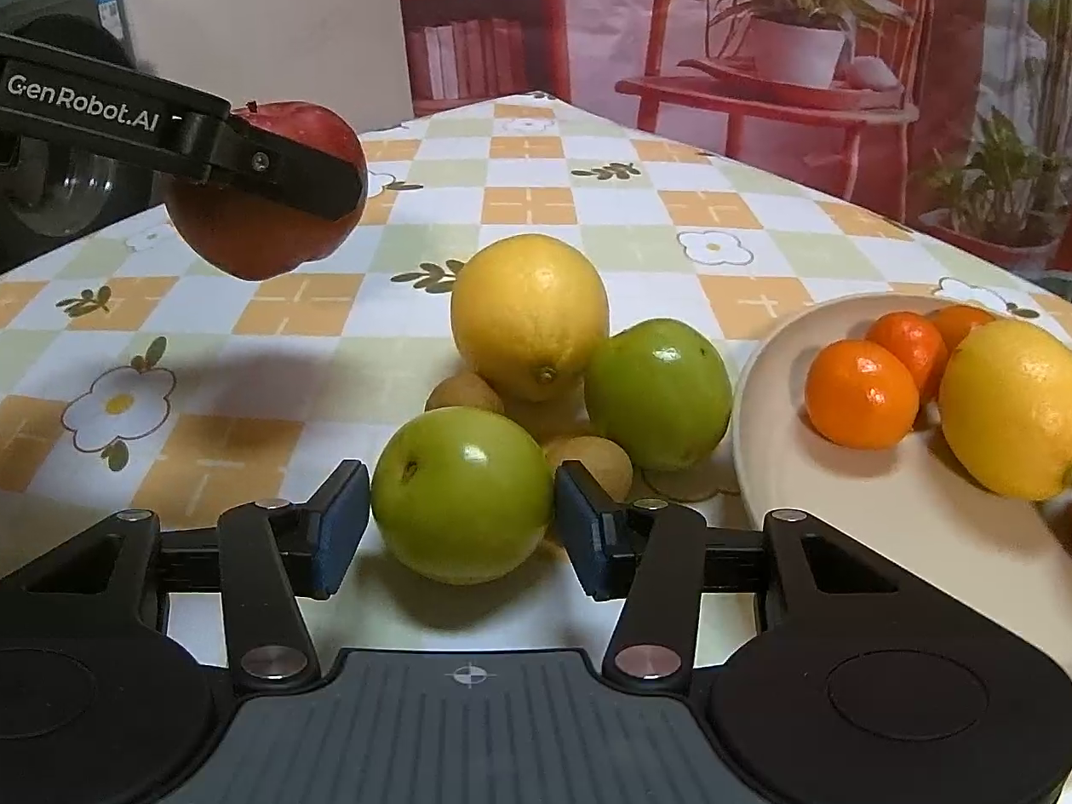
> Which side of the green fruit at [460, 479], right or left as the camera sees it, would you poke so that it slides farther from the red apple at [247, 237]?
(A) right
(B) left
B
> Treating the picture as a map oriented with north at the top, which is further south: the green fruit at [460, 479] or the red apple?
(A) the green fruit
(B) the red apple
A
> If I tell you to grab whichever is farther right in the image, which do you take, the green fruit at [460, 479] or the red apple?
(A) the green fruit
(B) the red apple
A
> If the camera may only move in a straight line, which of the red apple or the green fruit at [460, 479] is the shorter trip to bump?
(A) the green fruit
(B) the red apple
A
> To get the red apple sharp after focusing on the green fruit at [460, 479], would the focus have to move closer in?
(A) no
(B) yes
A
